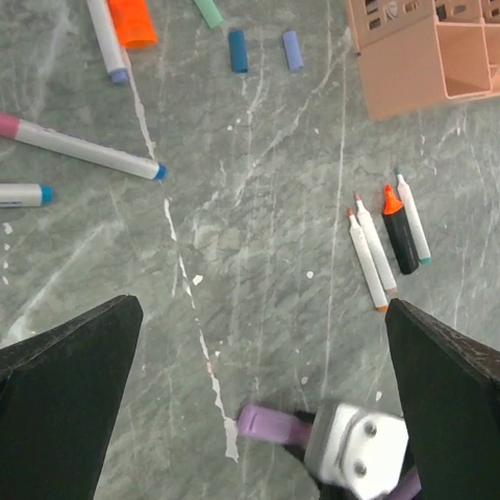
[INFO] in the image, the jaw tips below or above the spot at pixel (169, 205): below
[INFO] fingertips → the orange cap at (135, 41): 0.234 meters
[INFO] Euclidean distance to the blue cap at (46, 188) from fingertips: 0.189 meters
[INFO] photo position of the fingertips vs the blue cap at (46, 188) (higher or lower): lower
